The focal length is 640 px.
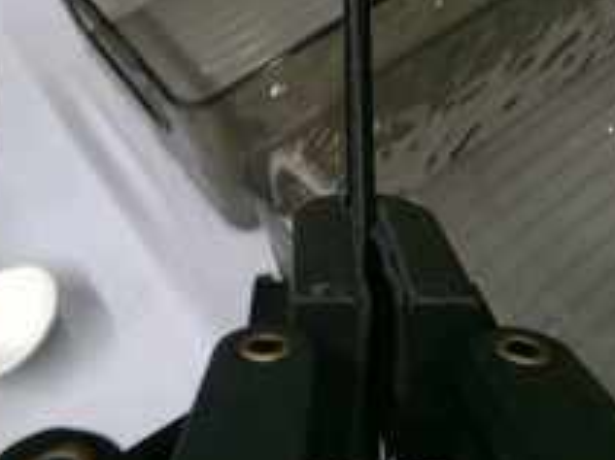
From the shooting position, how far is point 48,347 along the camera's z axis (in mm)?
234

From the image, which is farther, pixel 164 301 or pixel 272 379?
pixel 164 301

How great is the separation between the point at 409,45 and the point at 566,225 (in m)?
0.087

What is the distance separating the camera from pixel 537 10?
20.8 centimetres

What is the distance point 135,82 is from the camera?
0.843ft

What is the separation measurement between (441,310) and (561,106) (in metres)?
0.217

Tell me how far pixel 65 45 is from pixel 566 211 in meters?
0.250

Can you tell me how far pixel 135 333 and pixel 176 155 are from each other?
71 millimetres

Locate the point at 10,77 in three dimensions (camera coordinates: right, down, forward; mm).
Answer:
(-149, -76, 309)

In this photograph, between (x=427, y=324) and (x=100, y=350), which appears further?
(x=100, y=350)

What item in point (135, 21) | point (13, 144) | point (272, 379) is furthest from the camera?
point (135, 21)

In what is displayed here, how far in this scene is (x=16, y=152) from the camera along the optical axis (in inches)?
11.19

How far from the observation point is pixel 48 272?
0.250 meters

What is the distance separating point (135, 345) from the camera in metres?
0.230

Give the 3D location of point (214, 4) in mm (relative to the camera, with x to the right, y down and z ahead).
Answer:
(-48, -115, 316)

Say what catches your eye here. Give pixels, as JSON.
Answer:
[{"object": "chopstick", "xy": [354, 68]}]

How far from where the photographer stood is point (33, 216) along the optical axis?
0.869 feet

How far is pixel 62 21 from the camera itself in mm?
326
